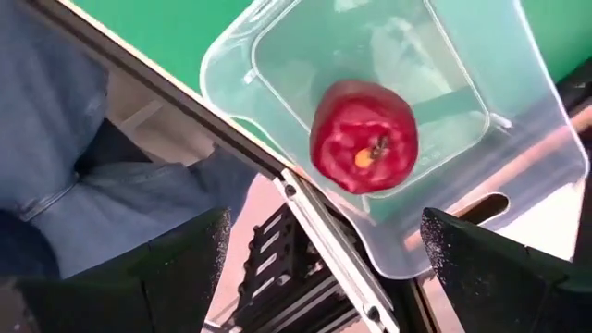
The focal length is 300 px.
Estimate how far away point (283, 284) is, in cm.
35.9
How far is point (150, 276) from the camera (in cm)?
6.0
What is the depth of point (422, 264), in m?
0.209
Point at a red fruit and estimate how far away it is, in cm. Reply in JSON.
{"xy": [364, 144], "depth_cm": 15.7}
